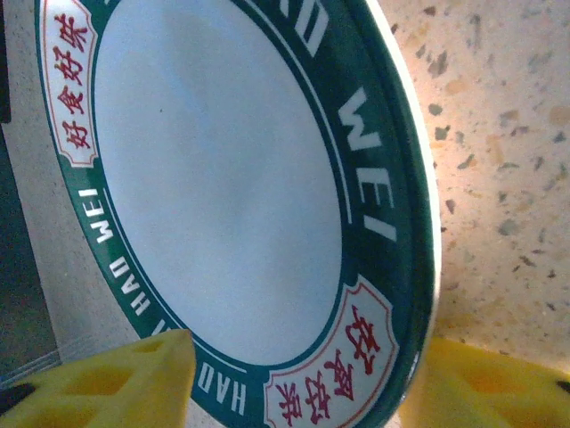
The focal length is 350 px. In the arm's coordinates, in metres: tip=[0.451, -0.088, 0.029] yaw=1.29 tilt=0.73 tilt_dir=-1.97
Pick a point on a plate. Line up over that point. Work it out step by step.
Plate: pixel (240, 140)
Spot straight below the gripper: (313, 329)
Offset right in the image ≈ -0.028 m
Offset up in the image ≈ 0.051 m
Image right, in the arm's axes = (cos(yaw), sin(yaw)) = (cos(1.29), sin(1.29)) = (0.277, 0.961)
Image up, in the arm's axes = (-sin(yaw), cos(yaw)) = (-0.961, 0.277)
Move = offset right × image right + offset up × image up = -0.028 × (0.277, 0.961) + 0.051 × (-0.961, 0.277) = (-0.057, -0.013) m
Target = tip + move = (0.451, -0.088) + (-0.057, -0.013) = (0.394, -0.101) m
Distance to move = √((-0.057)² + (-0.013)²) = 0.058 m
Lined up already (within 0.02 m)? 0.058 ≥ 0.02, so no
